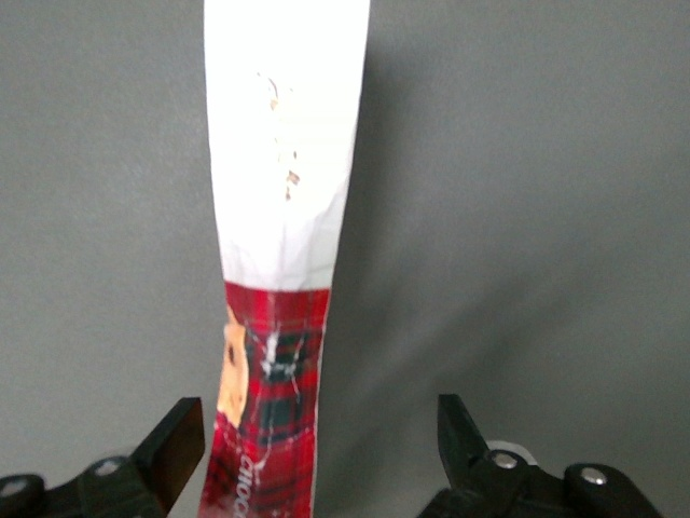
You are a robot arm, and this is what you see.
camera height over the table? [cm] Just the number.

19.1

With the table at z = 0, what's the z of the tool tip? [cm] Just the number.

3.8

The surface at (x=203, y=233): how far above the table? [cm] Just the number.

0.0

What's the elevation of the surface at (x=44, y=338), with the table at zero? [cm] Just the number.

0.0

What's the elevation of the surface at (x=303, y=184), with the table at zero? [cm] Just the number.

8.9

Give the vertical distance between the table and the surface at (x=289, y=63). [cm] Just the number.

8.9

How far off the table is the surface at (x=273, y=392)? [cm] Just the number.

9.2

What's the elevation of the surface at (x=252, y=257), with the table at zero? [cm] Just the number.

8.9

